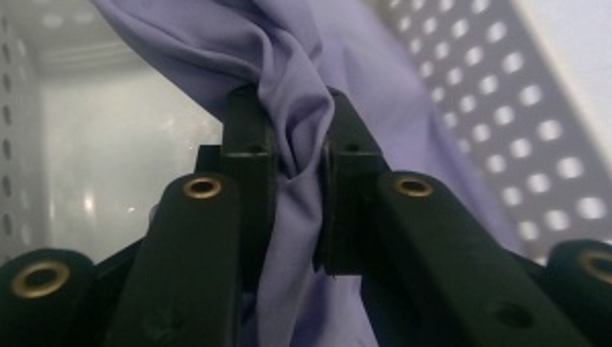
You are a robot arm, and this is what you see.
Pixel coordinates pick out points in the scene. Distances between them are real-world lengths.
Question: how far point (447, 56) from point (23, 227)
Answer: about 19.9 centimetres

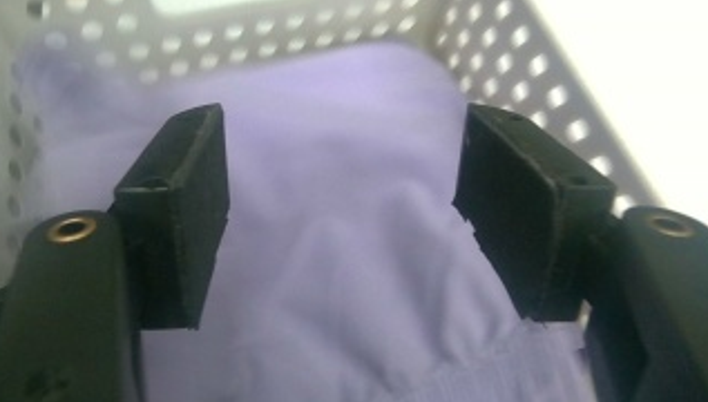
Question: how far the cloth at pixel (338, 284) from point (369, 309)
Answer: about 1.5 centimetres

